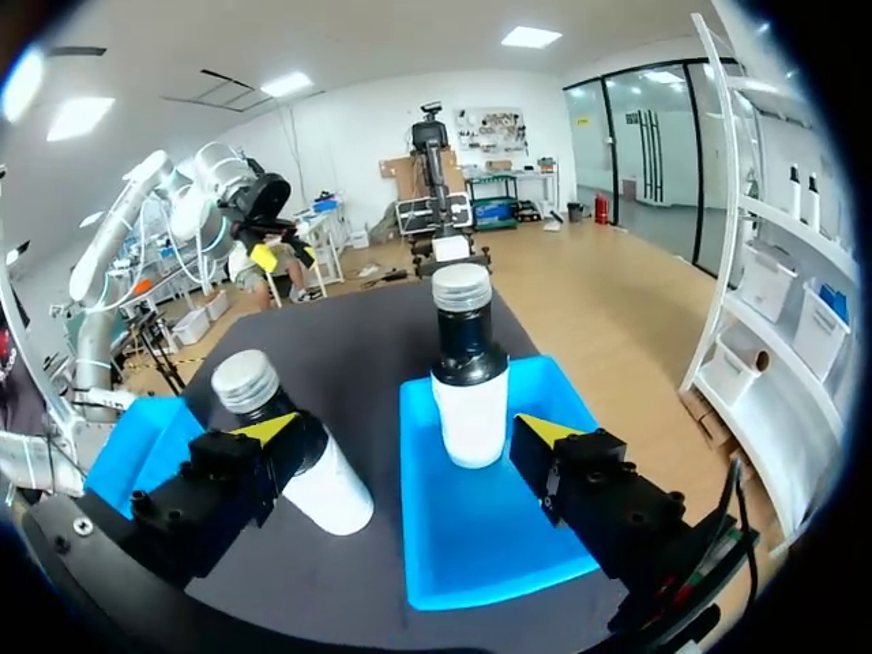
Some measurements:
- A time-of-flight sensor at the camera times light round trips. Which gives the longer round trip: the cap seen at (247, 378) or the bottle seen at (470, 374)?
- the bottle
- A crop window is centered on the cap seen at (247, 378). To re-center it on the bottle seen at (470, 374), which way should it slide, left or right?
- right
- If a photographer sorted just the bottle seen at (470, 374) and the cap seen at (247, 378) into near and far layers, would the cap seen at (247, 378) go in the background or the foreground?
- the foreground
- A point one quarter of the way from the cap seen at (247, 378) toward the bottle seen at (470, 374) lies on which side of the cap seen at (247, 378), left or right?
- right
